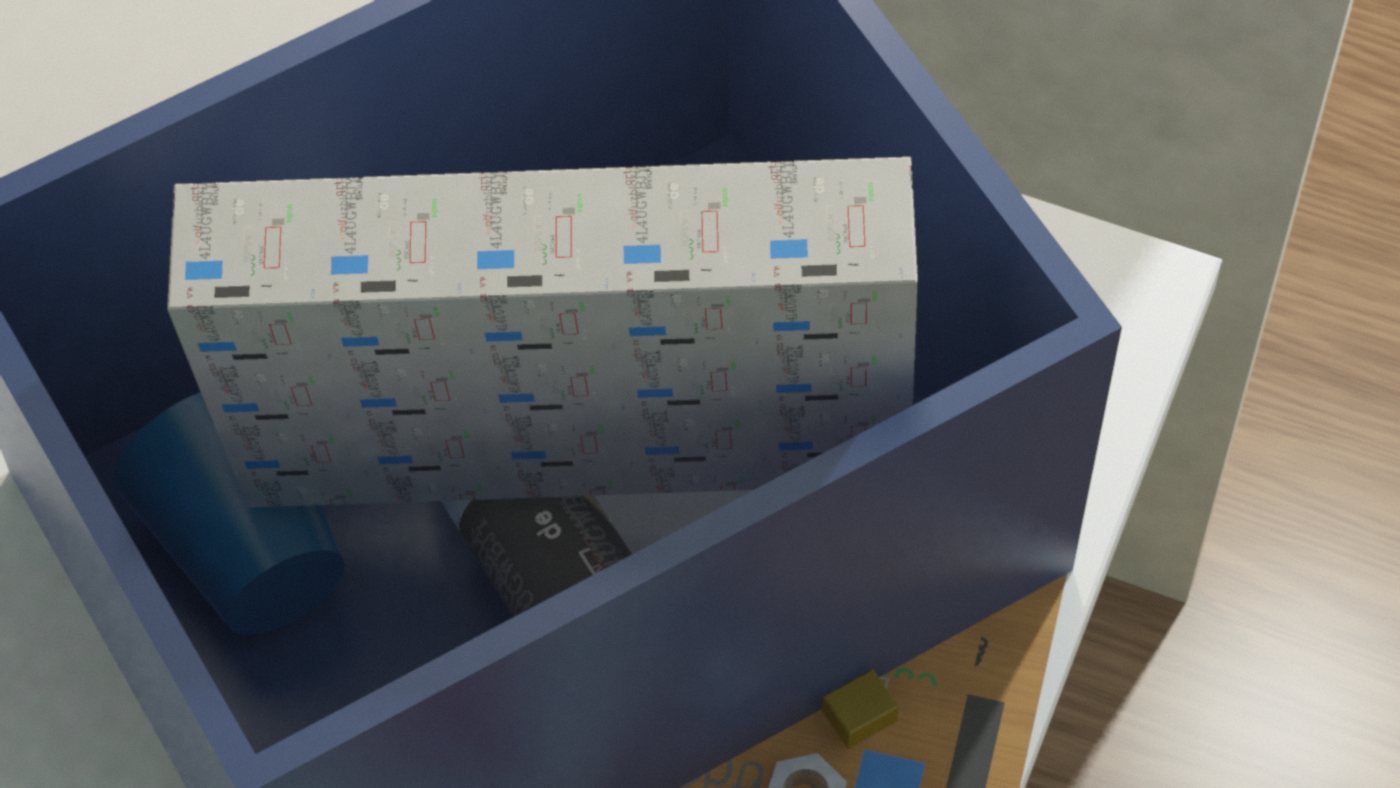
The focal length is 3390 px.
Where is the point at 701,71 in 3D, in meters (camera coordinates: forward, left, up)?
(1.619, -0.001, 0.154)

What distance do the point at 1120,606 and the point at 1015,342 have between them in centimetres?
102.0

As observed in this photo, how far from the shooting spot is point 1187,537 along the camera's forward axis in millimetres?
2365

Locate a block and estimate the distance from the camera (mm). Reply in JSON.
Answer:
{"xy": [860, 709], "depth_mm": 1510}

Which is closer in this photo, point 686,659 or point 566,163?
point 686,659

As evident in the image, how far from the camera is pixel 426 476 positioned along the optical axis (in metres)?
1.466

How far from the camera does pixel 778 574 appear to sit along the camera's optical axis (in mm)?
1382

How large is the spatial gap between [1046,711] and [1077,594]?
61 millimetres

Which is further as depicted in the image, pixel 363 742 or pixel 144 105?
pixel 144 105

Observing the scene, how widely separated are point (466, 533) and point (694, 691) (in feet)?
0.513

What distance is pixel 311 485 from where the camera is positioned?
147.2 centimetres

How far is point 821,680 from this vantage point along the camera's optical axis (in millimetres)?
1501

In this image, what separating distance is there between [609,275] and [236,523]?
264mm

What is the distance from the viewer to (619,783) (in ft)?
4.815

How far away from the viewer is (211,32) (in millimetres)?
1716

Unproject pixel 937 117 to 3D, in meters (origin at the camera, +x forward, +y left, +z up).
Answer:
(1.423, -0.100, 0.116)

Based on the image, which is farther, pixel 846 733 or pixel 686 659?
pixel 846 733

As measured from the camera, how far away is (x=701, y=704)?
1.447 meters
